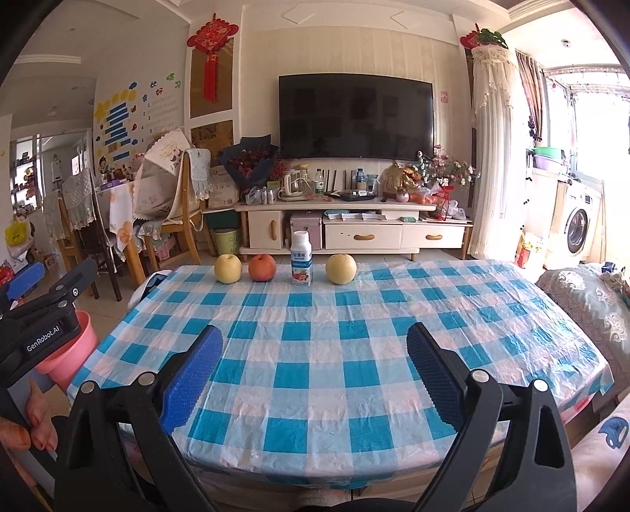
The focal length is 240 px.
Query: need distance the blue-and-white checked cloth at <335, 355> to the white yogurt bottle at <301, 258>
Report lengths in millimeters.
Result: The distance is about 267 mm.
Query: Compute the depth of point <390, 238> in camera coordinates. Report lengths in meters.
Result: Somewhere near 1.688 m.
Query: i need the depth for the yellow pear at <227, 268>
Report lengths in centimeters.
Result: About 61.1 cm.
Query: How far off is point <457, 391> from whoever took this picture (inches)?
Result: That's 2.5 in.
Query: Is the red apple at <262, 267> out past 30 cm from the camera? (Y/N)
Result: Y
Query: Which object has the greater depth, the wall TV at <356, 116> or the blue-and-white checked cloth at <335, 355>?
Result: The wall TV is the more distant one.
